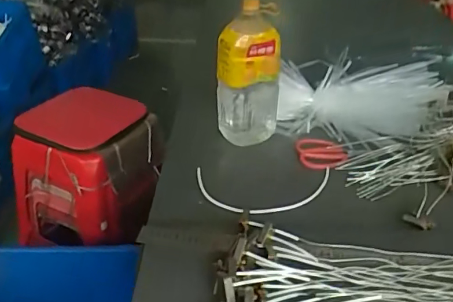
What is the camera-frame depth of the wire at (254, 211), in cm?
83.8
